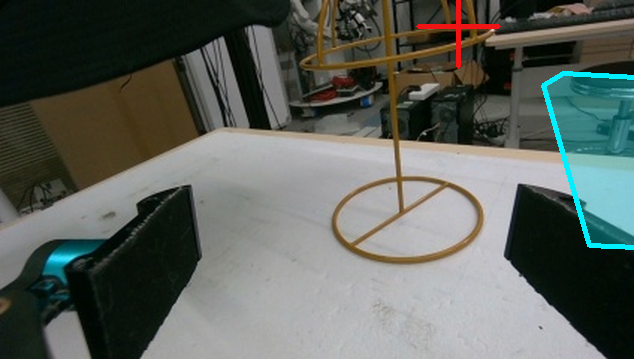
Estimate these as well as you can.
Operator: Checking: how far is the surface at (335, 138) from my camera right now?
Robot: approximately 0.619 m
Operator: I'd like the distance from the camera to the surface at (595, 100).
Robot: approximately 1.909 m
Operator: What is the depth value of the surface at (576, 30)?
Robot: approximately 1.106 m
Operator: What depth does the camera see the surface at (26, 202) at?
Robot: approximately 2.133 m
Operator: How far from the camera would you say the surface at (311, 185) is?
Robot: approximately 0.465 m
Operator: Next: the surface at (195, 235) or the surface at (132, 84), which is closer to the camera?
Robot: the surface at (195, 235)
